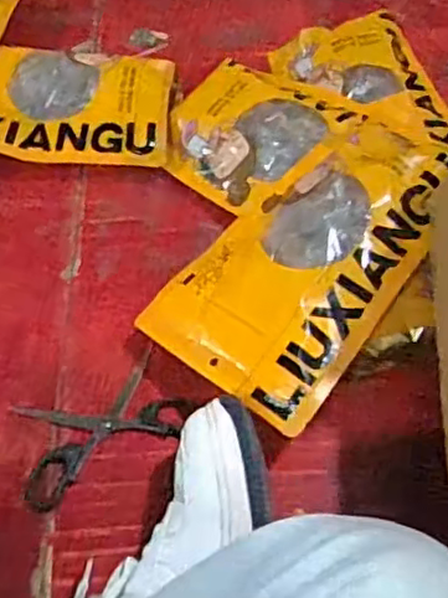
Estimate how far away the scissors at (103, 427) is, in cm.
58.3
